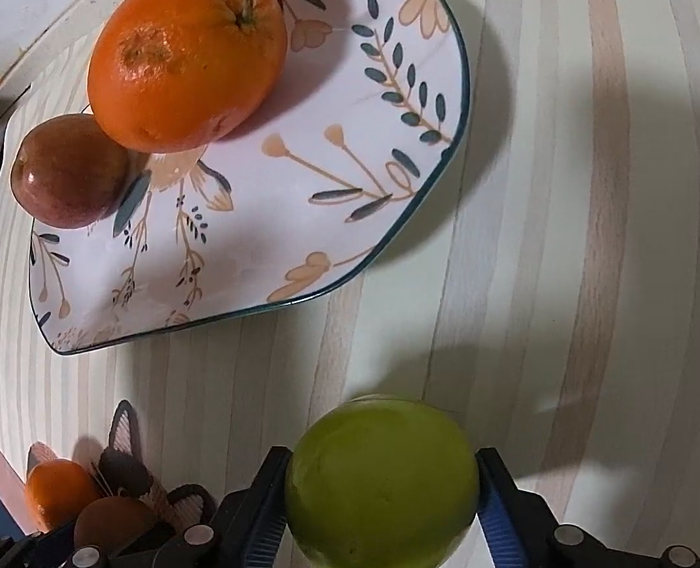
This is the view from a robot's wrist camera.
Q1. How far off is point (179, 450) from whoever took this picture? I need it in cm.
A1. Around 17 centimeters.

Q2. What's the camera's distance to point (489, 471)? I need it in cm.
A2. Around 9 centimeters.

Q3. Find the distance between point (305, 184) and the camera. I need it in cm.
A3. The camera is 15 centimeters from point (305, 184).

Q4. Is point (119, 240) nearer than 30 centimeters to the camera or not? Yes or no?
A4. yes

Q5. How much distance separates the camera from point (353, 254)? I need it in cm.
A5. 12 centimeters from the camera.

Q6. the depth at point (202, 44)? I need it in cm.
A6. It's roughly 11 centimeters from the lens.

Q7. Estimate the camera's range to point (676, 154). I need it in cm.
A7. It's about 10 centimeters away.

